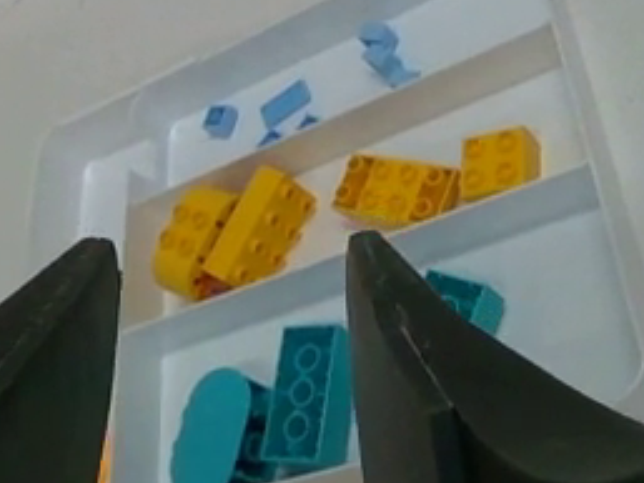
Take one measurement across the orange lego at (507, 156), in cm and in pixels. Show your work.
Physical size: about 3.8 cm
Endpoints: (462, 172), (540, 146)
Size in pixels = sqrt((540 - 462)^2 + (172 - 146)^2) = 82 px
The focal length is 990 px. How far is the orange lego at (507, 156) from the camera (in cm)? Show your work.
Distance from the camera = focal length * physical size / size in pixels = 990 * 3.8 / 82 = 45.9 cm
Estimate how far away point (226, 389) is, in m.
0.466
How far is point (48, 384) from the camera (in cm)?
9.8
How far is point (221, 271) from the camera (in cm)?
50.4
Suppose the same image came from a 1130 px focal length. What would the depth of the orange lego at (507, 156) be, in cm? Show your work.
Distance from the camera = focal length * physical size / size in pixels = 1130 * 3.8 / 82 = 52.4 cm
